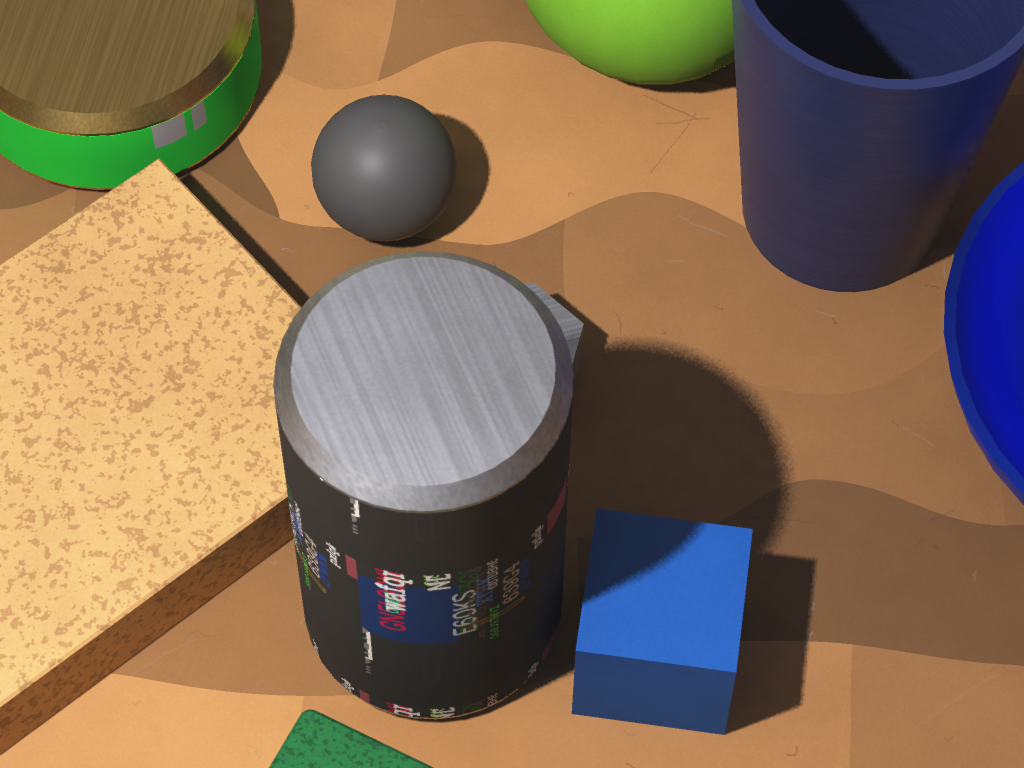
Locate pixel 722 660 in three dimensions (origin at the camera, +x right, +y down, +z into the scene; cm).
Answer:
(5.0, 6.6, 66.1)

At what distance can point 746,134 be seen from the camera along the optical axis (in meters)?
0.721

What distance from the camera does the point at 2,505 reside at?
696 mm

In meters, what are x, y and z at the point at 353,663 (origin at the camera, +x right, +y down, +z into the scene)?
(-0.039, 0.068, 0.675)

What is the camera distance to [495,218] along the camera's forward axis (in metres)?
0.769

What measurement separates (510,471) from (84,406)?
0.161 meters

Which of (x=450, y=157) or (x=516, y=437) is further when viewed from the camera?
(x=450, y=157)

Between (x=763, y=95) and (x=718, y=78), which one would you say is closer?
(x=763, y=95)

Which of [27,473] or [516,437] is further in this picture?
[27,473]

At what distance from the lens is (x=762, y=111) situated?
2.285 ft

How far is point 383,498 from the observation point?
0.591 meters

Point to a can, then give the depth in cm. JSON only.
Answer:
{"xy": [427, 479], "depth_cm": 59.0}

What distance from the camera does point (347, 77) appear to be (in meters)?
0.793

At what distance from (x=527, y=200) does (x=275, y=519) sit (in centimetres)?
12.8

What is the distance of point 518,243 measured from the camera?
76.5cm

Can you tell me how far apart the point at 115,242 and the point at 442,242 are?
9.1 cm

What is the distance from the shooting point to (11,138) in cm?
75.9

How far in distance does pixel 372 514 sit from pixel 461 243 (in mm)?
182
